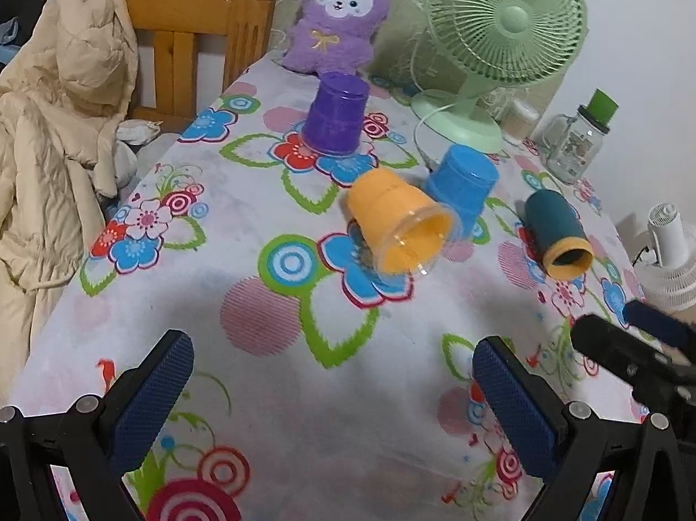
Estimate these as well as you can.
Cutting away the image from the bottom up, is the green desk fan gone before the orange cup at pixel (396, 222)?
no
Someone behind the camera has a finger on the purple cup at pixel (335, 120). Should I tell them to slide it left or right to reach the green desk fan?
right
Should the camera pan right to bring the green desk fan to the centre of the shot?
yes
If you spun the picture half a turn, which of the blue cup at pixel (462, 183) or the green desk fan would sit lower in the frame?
the green desk fan
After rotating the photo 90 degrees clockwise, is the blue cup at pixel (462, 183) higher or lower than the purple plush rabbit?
lower
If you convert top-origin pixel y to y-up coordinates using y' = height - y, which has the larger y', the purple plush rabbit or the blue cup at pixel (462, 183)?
the purple plush rabbit
